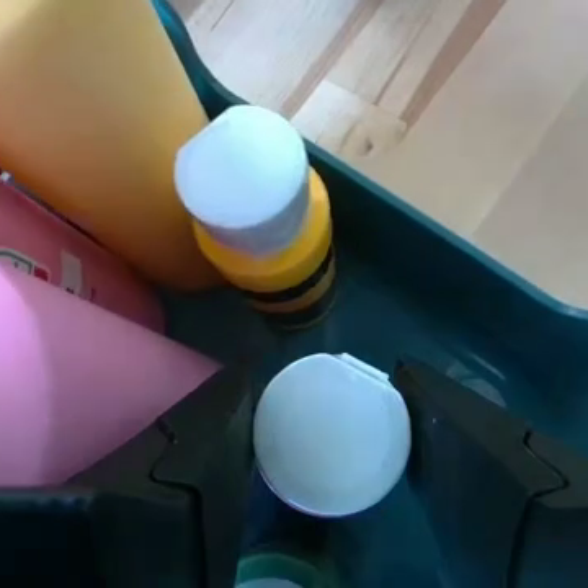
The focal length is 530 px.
Query: Assuming the small yellow bottle near (252, 193) stays put, should the white cap near (332, 418) be carried down or up in the picture to reach it?
Result: Up
Query: Would a 0.54 inches gap between the fingers be wide enough for the white cap near (332, 418)?
Result: No
Query: in the frame, does the small yellow bottle near (252, 193) sit left or right of the small pink white-capped bottle near (44, 378)?
Result: Right
Query: From the small pink white-capped bottle near (44, 378) to the white cap near (332, 418): what is the 3D move in camera-relative left/right, up/down and forward/back? (Unit: inches)
Result: Right: 1.5 inches, then down: 0.4 inches, then forward: 1.0 inches
